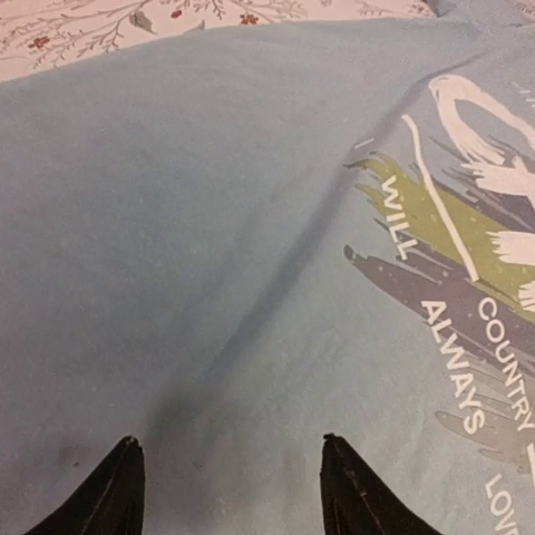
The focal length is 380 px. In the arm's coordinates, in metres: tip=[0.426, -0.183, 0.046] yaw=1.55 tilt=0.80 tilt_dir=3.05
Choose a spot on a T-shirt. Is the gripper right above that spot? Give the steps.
T-shirt: at (229, 245)
Going straight down, the gripper lands at: (225, 437)
Gap right in the picture ~ 0.001 m
Gap up in the picture ~ 0.079 m
Picture right, in the arm's axes = (cos(yaw), sin(yaw)) = (cos(1.55), sin(1.55)) = (0.021, 1.000)
Picture up, in the arm's axes = (-sin(yaw), cos(yaw)) = (-1.000, 0.021)
Move = gap right * picture right + gap up * picture up = 0.001 * (0.021, 1.000) + 0.079 * (-1.000, 0.021) = (-0.079, 0.003) m
Goal = tip + move = (0.426, -0.183) + (-0.079, 0.003) = (0.347, -0.180) m
Distance to move = sqrt((-0.079)**2 + 0.003**2) = 0.079 m
Lined up (within 0.02 m)? 0.079 >= 0.02, so no
